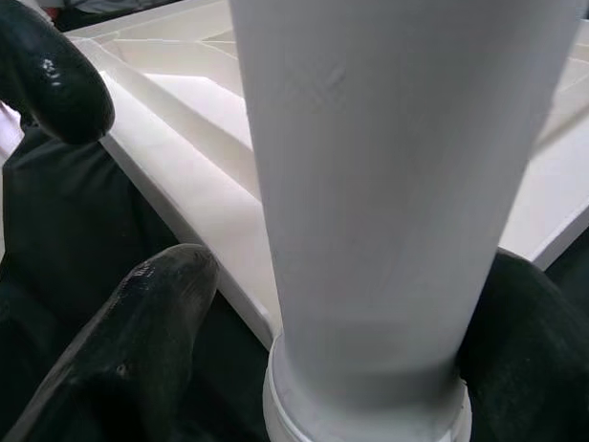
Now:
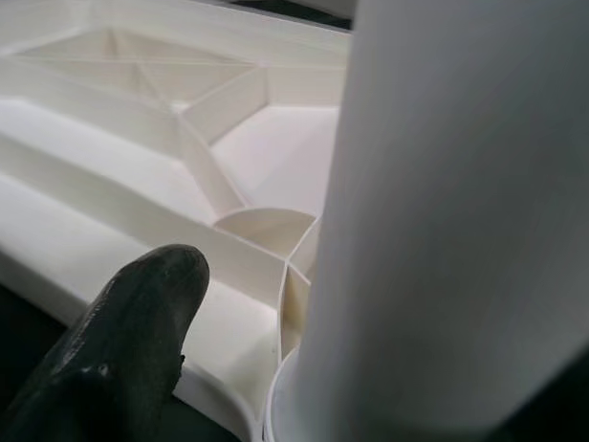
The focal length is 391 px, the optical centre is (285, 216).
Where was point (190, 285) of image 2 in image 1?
on the gripper
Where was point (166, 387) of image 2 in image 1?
on the gripper
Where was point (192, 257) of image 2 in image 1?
on the gripper
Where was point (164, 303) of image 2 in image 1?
on the gripper
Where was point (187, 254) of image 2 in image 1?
on the gripper
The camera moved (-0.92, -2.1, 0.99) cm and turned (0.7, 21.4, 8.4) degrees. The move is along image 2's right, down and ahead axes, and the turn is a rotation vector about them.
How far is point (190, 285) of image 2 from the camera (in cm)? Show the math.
In image 1: it moves with the camera, so can't triangulate
Estimated depth ≈ 8.5 cm
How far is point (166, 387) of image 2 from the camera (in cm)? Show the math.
In image 1: it moves with the camera, so can't triangulate
Estimated depth ≈ 7.5 cm
